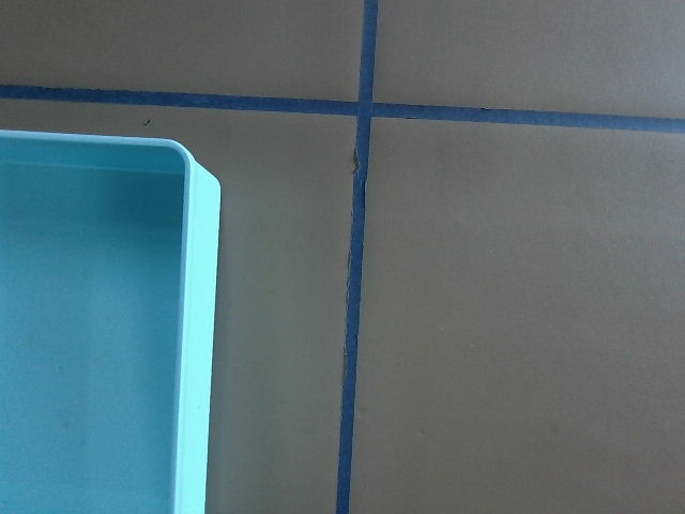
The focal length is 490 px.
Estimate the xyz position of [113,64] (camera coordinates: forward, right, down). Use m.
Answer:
(0.366, -0.170, -0.141)

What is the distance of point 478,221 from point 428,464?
0.629 feet

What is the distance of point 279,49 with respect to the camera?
36.5 centimetres

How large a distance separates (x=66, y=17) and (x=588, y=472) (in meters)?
0.525

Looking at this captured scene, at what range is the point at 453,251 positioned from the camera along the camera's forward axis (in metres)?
0.374

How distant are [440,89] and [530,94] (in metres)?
0.067

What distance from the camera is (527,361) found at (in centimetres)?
37.9

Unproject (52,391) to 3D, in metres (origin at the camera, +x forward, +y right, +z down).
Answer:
(0.377, -0.222, 0.104)

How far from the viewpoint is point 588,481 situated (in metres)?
0.385

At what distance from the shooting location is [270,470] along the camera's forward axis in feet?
1.262

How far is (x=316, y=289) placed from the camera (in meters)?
0.376

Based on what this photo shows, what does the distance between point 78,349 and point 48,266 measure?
0.219 ft

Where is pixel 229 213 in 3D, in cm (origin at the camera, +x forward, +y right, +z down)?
(37.2, -8.6, -3.1)

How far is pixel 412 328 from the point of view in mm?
378

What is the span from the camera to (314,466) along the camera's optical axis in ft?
1.262

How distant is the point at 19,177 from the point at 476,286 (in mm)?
352

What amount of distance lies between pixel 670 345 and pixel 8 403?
0.510m

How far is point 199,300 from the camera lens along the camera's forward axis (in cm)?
32.3
